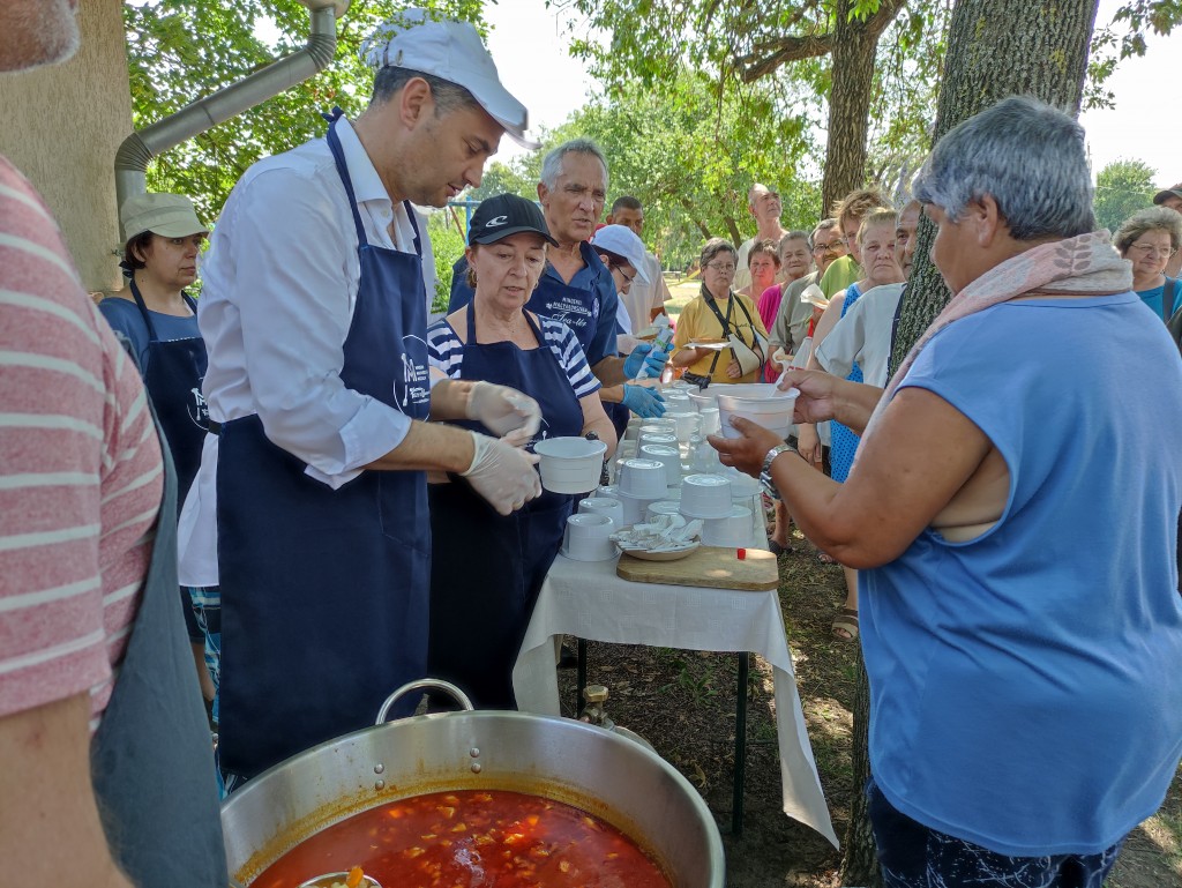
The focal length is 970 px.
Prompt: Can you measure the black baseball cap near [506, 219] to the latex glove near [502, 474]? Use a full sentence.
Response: In the real scene, the black baseball cap near [506, 219] and the latex glove near [502, 474] are separated by 70.5 cm, point to point.

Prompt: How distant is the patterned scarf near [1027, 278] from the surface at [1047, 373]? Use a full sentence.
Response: The distance separating the surface at [1047, 373] and the patterned scarf near [1027, 278] is roughly 11.4 cm.

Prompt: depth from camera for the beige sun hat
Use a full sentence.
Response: The estimated depth of the beige sun hat from the camera is 216.0 cm.

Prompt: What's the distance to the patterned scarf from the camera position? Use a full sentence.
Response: The patterned scarf has a depth from the camera of 108.6 cm.

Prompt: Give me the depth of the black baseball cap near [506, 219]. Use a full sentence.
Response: Along the camera's viewing axis, the black baseball cap near [506, 219] is 196.5 cm out.

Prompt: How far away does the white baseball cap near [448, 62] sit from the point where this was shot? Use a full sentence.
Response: Looking through the camera, the white baseball cap near [448, 62] is about 131.4 cm away.

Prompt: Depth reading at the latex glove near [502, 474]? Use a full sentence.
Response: The estimated depth of the latex glove near [502, 474] from the camera is 146.5 cm.

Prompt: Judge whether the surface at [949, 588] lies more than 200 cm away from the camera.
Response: no

